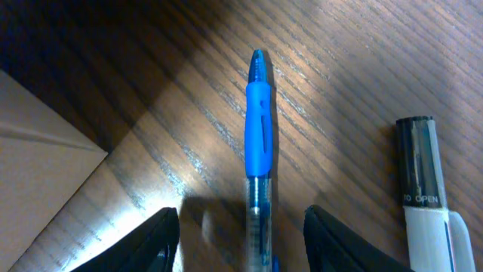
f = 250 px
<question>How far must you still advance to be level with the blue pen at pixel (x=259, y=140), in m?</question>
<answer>0.019 meters along the approach axis.</answer>
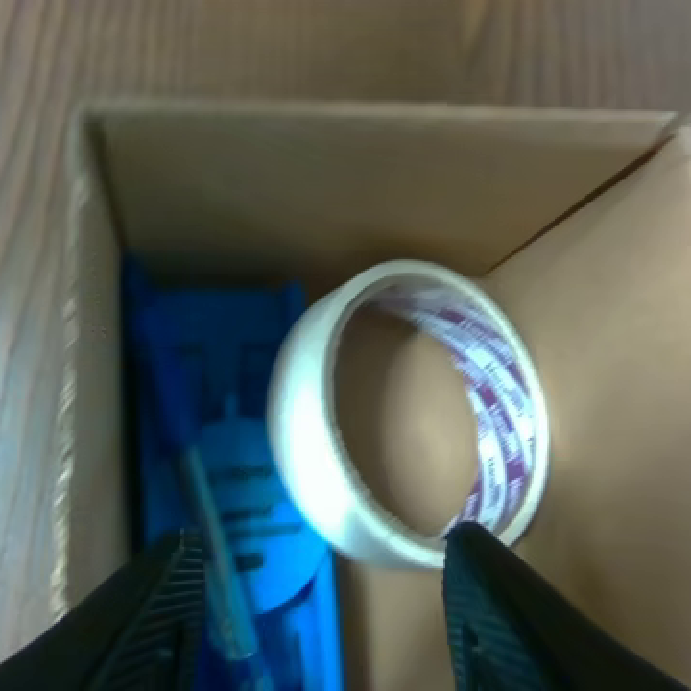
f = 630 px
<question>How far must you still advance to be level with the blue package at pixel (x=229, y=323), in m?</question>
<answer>0.112 meters along the approach axis.</answer>
